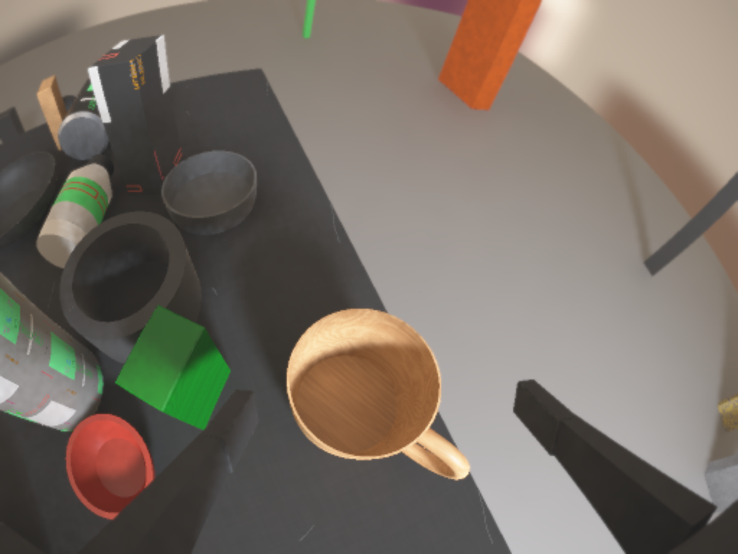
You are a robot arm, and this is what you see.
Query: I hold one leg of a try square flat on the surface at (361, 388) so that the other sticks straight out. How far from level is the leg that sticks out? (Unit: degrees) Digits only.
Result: 90
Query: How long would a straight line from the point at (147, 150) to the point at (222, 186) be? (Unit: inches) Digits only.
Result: 3.2
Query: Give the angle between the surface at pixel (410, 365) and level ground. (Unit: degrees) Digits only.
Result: 87
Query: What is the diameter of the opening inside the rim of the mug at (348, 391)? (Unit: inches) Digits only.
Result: 2.9
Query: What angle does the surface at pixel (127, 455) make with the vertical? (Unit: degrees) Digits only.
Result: 90
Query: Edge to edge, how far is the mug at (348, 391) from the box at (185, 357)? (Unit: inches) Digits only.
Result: 1.7
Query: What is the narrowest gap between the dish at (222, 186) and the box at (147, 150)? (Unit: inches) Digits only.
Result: 0.3
